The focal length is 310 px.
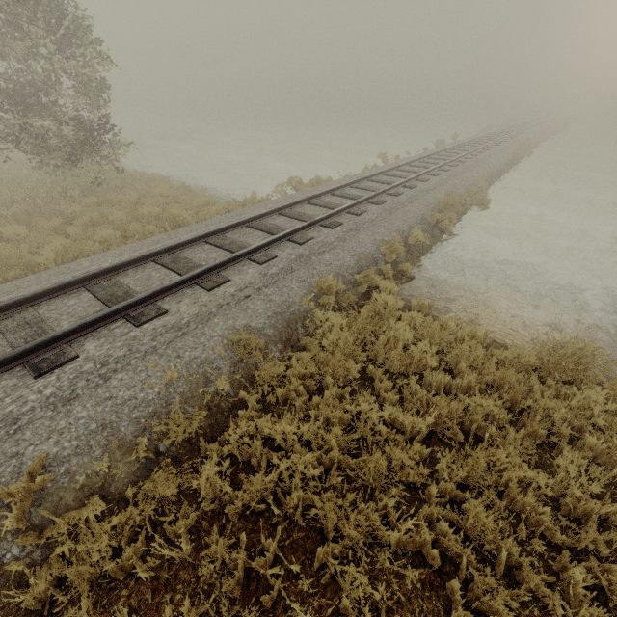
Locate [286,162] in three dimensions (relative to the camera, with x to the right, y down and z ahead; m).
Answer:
(-1.53, -10.31, 21.78)

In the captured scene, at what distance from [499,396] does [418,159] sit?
51.6 feet

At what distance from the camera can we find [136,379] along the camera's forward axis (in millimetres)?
4320

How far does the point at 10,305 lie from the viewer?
16.9ft

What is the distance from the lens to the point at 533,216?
43.1 ft

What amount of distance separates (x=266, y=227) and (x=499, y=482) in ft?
24.2

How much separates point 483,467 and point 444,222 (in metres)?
8.48

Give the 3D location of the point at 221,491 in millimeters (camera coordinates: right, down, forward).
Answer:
(-1033, 2163, 3652)

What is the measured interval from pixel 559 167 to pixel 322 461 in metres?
29.1

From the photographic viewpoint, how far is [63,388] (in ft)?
13.3

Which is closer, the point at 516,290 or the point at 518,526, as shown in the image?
the point at 518,526

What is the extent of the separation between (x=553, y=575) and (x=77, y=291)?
7956 mm

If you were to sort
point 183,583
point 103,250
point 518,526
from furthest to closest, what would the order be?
point 103,250 → point 518,526 → point 183,583

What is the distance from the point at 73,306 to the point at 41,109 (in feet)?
34.2

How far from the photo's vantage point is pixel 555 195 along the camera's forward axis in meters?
16.5

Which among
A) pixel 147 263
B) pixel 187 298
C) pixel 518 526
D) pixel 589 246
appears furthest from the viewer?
pixel 589 246

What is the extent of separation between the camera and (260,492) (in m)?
3.48

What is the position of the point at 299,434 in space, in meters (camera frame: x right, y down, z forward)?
(-0.11, 1.56, 3.83)

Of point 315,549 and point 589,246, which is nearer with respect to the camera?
point 315,549

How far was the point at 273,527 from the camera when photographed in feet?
11.0

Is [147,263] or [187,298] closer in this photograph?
[187,298]

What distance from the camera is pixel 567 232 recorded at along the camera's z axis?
11500 mm

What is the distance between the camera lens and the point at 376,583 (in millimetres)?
2984
